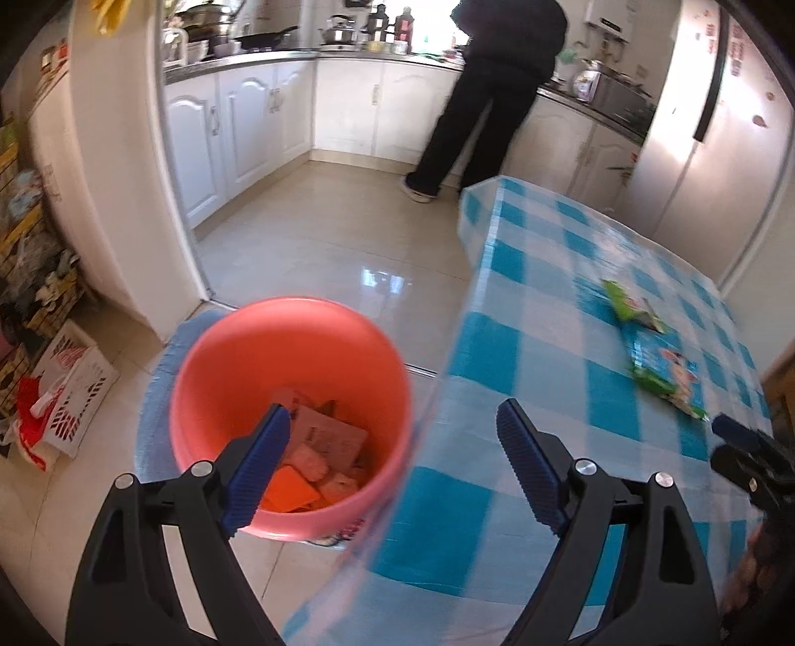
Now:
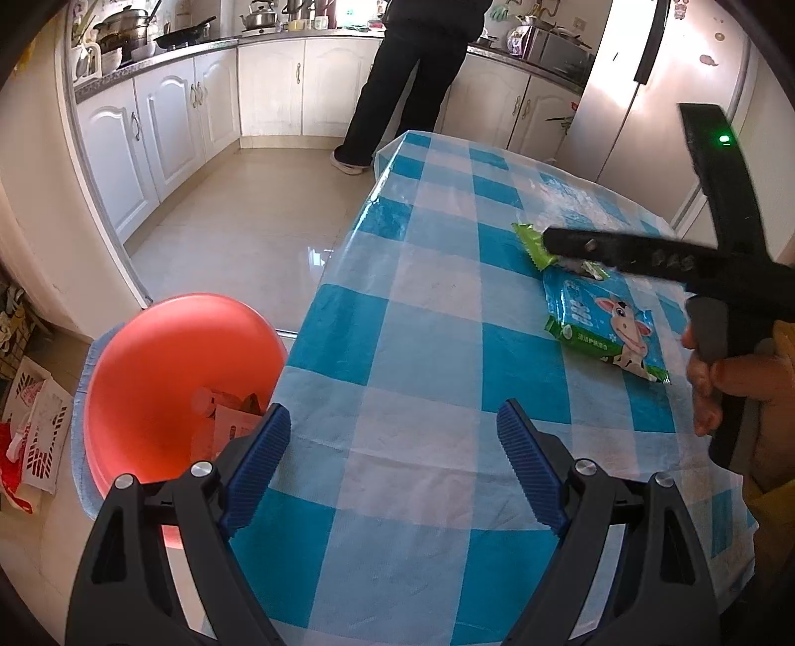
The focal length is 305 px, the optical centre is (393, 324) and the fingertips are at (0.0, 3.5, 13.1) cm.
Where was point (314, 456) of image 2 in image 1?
[478, 448]
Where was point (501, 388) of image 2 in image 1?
[599, 410]
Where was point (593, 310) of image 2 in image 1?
[658, 357]
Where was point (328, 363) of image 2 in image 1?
[484, 376]
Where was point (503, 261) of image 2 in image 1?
[594, 310]
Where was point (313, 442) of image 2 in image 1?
[477, 437]
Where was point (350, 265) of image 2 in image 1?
[488, 298]
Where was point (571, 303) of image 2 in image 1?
[643, 350]
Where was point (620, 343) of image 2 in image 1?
[675, 385]
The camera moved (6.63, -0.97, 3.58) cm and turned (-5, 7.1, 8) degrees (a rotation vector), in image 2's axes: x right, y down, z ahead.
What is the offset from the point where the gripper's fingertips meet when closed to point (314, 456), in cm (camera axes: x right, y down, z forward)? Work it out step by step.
Match in image 1: (478, 448)
Lens distortion: too large to triangulate
Depth ≈ 11.6 cm
Right of the camera ≈ -3.3 cm
Down from the camera ≈ 5.5 cm
From the fingertips = (right, down, depth) - fingertips = (-3.3, 5.5, 11.6) - (0.0, 3.5, 13.1) = (-3.3, 2.0, -1.5) cm
Would the fingertips close on that exact spot? maybe
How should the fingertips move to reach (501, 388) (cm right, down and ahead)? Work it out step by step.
Match in image 1: (599, 410)
Lens distortion: too large to triangulate
Depth ≈ 15.0 cm
Right of the camera ≈ 5.6 cm
Down from the camera ≈ 3.4 cm
From the fingertips = (right, down, depth) - fingertips = (5.6, 3.4, 15.0) - (0.0, 3.5, 13.1) = (5.6, -0.1, 1.9) cm
Would the fingertips close on that exact spot? no
